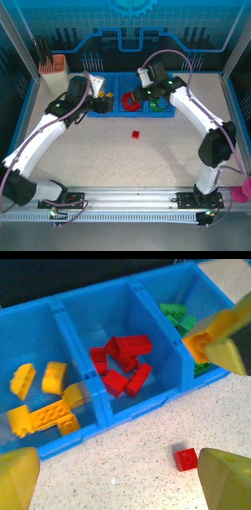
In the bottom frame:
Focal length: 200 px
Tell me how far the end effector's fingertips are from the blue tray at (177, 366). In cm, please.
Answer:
26.8 centimetres
